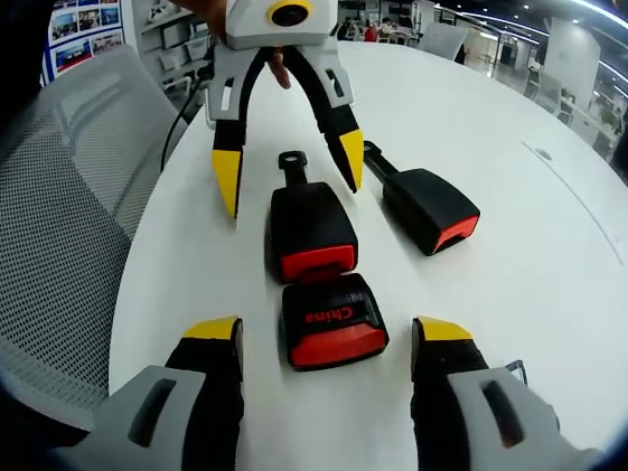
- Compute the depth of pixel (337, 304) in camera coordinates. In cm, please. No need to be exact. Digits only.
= 12
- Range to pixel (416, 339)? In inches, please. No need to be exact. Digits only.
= 4
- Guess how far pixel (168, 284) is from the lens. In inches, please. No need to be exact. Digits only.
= 6
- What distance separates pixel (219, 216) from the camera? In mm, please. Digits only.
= 200
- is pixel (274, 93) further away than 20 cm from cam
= Yes.
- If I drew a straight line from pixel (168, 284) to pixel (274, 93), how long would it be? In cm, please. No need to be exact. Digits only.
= 43
